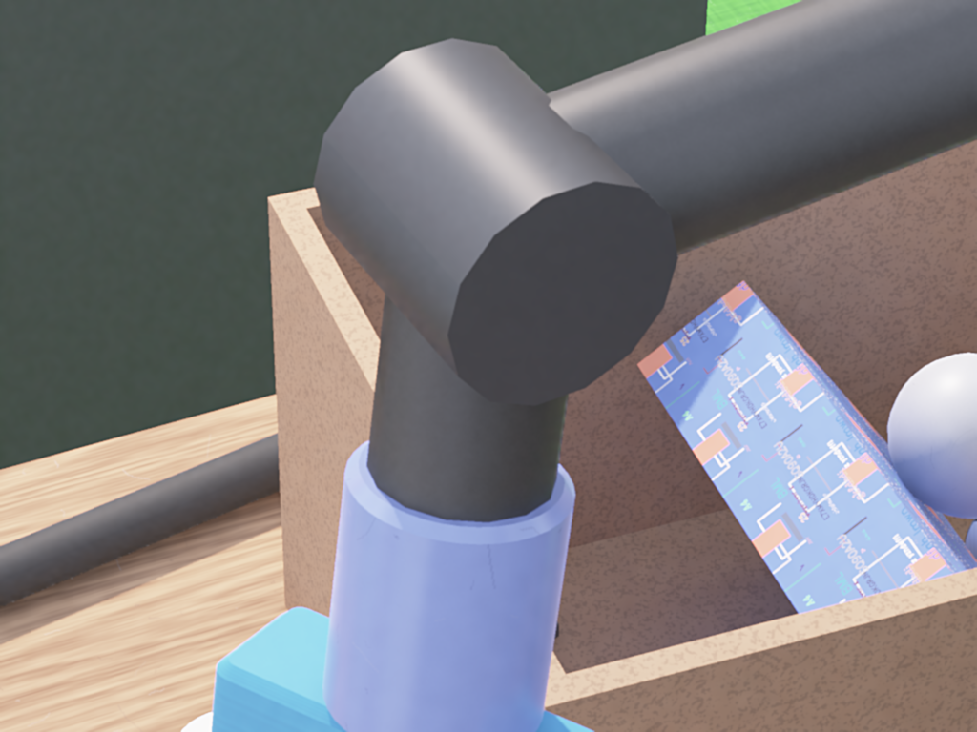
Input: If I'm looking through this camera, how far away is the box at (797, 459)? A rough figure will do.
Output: about 1.3 meters
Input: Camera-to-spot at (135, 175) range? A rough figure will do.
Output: about 1.9 meters
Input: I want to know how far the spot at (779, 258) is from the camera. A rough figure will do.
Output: about 1.4 meters
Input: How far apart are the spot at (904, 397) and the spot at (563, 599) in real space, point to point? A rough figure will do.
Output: about 0.2 meters
